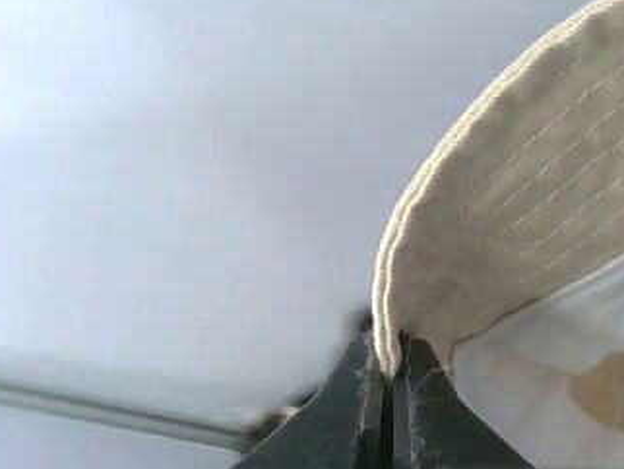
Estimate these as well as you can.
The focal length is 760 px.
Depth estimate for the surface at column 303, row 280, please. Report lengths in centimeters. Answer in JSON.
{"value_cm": 64.0}
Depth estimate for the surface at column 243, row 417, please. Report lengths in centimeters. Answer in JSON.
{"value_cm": 99.5}
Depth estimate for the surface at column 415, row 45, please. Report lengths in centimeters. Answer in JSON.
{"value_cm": 38.9}
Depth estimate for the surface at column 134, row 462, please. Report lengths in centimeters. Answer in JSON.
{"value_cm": 99.5}
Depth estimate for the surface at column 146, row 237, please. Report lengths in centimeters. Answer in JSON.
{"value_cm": 61.4}
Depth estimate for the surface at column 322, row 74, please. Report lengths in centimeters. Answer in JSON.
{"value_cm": 42.0}
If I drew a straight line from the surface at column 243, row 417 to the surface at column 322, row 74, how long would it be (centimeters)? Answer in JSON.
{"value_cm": 66.7}
